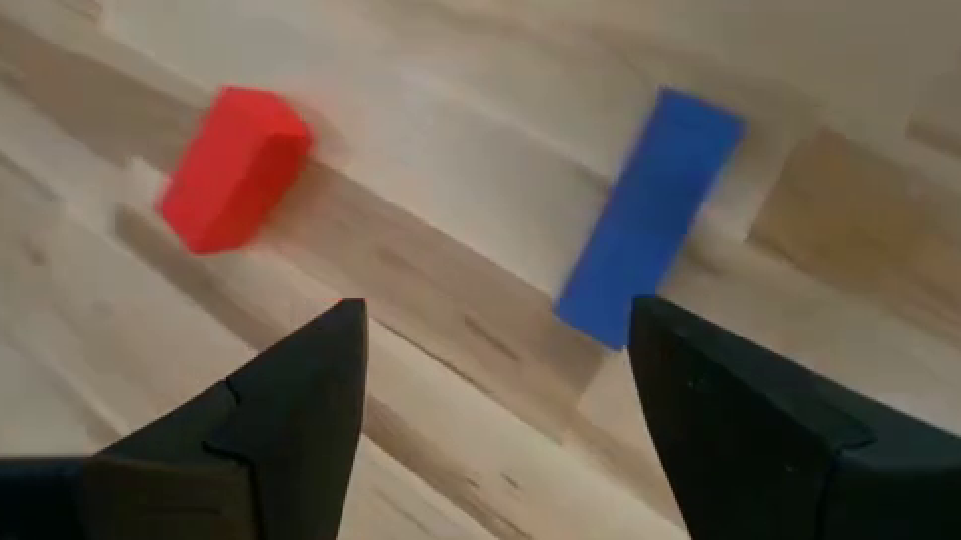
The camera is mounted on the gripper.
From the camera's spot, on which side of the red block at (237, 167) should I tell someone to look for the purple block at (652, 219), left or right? right
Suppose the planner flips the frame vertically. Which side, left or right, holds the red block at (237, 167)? left
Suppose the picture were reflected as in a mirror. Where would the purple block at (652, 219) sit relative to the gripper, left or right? left
